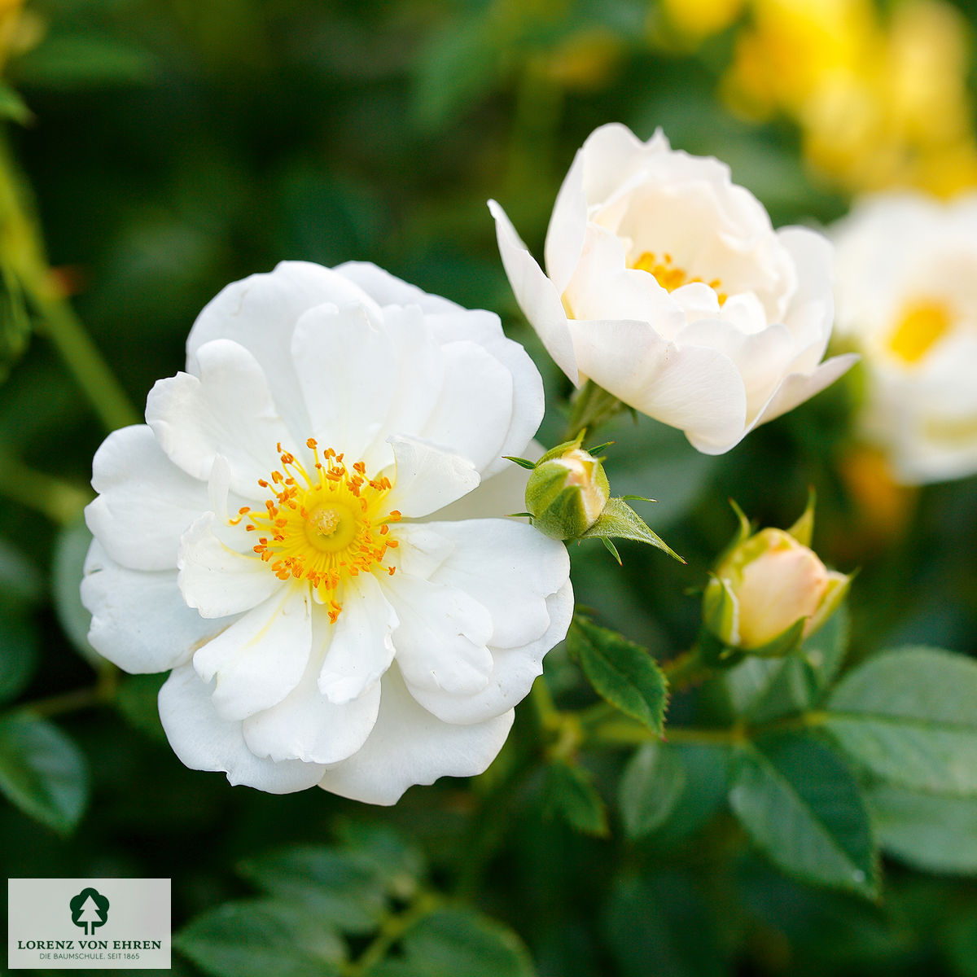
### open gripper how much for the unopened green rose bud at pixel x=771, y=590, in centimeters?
About 1.3 centimeters.

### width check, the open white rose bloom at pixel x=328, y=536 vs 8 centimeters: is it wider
no

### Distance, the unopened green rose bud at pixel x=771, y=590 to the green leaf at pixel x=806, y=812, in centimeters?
Approximately 2.8 centimeters.

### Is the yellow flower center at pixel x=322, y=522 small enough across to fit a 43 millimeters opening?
yes

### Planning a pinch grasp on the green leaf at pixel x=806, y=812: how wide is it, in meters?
About 0.013 meters across.

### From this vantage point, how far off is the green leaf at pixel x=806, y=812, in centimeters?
16.1 centimeters from the camera.

